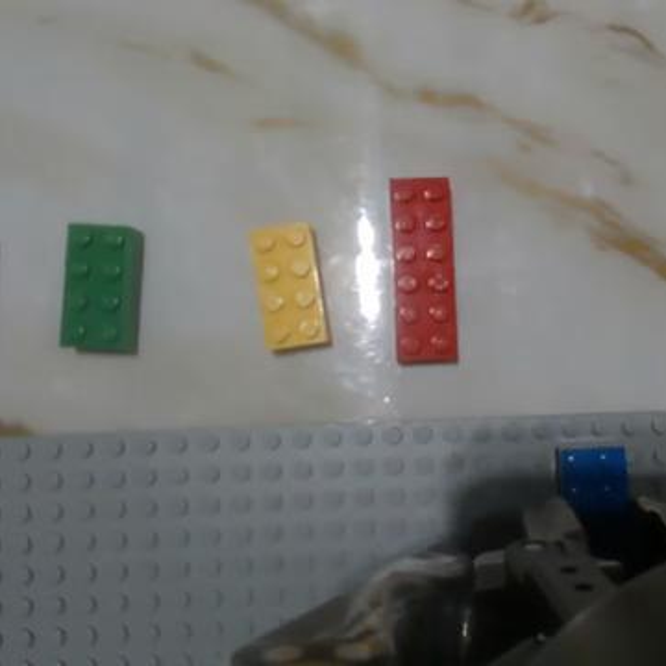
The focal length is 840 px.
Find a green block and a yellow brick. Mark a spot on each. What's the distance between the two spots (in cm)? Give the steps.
Green block: at (102, 265), depth ≈ 21.5 cm
Yellow brick: at (283, 259), depth ≈ 21.9 cm
Difference across the image ≈ 4.5 cm
Depth difference = 21.9 - 21.5 = 0.4 cm
Distance = sqrt(difference across the image^2 + depth difference^2) = sqrt(4.5^2 + 0.4^2) = 4.5 cm
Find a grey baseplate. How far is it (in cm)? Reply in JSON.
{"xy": [115, 546], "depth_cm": 21.7}
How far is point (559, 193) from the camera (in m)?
0.230
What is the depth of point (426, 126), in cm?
22.9
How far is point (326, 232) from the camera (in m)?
0.227
